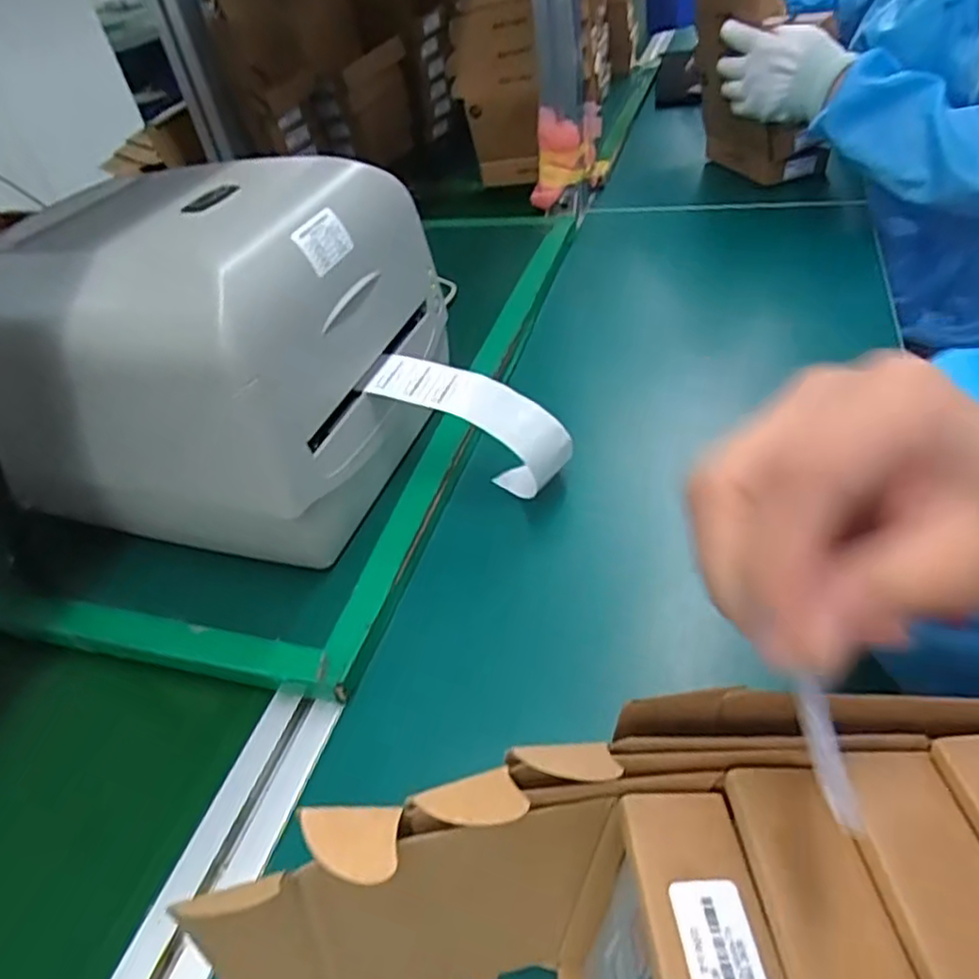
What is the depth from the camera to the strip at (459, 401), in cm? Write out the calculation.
Edge pixels: (385, 356), (556, 475)
True span parallel to the image plane ≈ 12.9 cm
Span in pixels = √((556 − 385)² + (475 − 356)²) = 208 px
Focal length ≈ 690 px
Depth = focal length × true span ÷ span in pixels = 690 × 12.9 ÷ 208 = 42.8 cm
